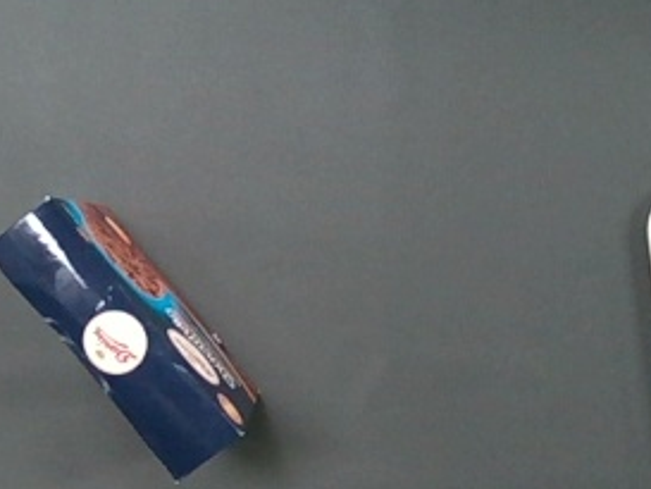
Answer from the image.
The depth of the spot at pixel (8, 468) is 0.581 m.
From the look of it, the spot at pixel (284, 251) is 0.585 m from the camera.
The depth of the spot at pixel (611, 273) is 0.587 m.
Of the spot at pixel (490, 485) and the spot at pixel (203, 423), the one nearer the lens is the spot at pixel (203, 423).
The spot at pixel (482, 261) lies at roughly 0.586 m from the camera.
The camera is separated from the spot at pixel (516, 184) by 0.587 m.
